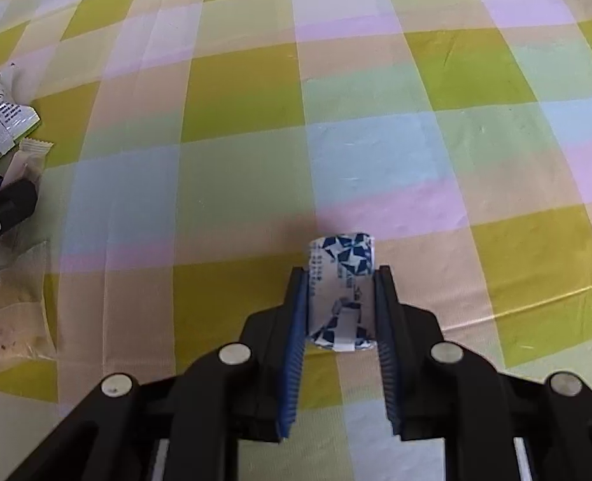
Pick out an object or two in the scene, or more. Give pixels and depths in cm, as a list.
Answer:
- small blue-and-white wrapped sweet [343, 300]: 11.5 cm

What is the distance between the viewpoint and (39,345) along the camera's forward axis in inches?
5.22

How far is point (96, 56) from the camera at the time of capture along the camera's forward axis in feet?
0.661

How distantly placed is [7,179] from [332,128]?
16.8 centimetres

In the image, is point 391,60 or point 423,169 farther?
point 391,60

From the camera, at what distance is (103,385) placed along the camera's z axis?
73 millimetres

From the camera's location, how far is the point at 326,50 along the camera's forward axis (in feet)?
0.586

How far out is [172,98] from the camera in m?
0.178

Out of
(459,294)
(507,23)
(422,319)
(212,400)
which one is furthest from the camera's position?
(507,23)

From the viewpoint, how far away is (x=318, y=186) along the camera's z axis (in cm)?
15.2

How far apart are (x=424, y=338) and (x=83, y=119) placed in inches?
7.56

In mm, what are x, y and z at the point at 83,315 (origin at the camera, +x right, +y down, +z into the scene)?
(-87, 33, 142)

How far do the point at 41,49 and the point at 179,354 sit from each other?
0.793 ft

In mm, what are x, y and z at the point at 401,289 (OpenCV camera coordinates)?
(36, 18, 133)

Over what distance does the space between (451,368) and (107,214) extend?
146mm

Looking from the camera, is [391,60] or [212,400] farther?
[391,60]

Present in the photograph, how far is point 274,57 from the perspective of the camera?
181mm

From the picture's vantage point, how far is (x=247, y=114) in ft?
0.553
